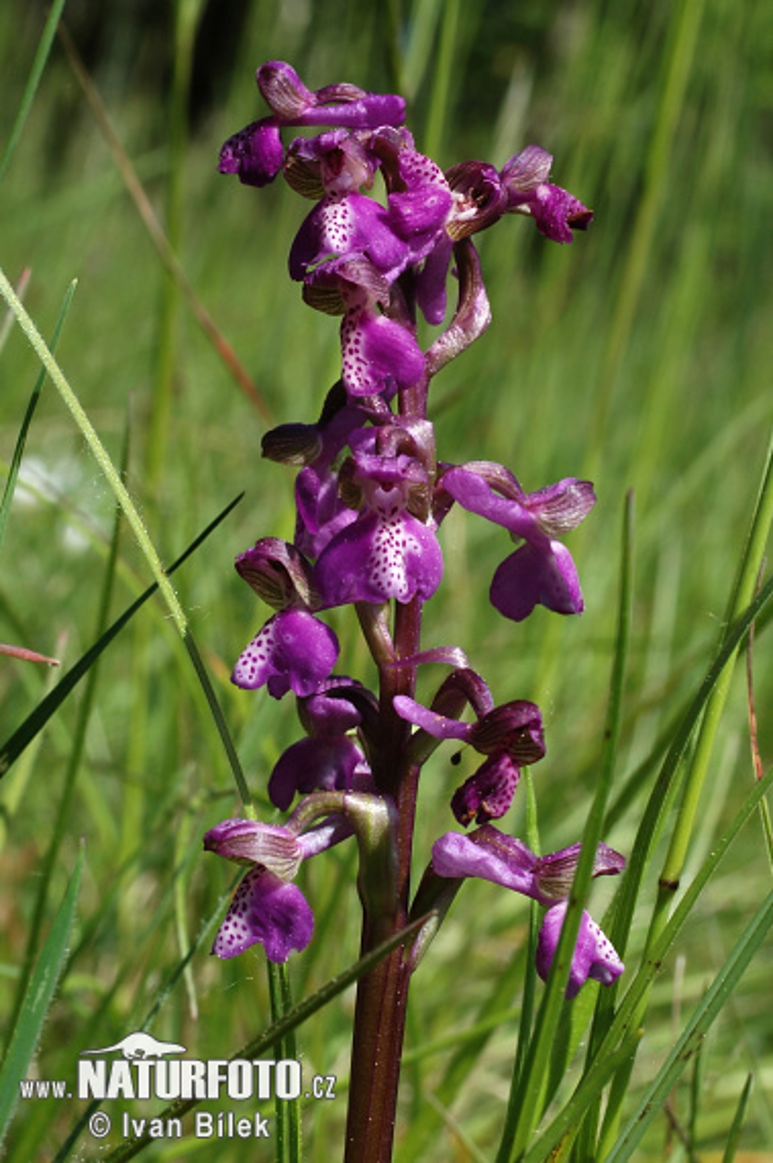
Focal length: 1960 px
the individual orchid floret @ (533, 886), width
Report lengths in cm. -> Just about 1.2 centimetres.
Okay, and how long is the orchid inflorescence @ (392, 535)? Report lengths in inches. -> 3.1 inches, roughly.
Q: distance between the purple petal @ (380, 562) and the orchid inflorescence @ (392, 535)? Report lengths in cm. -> approx 0.3 centimetres
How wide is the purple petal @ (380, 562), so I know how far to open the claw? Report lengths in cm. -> roughly 1.1 centimetres
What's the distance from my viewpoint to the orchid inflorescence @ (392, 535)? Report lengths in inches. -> Depth: 6.8 inches.
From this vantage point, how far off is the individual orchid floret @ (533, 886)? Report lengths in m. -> Looks like 0.176 metres.
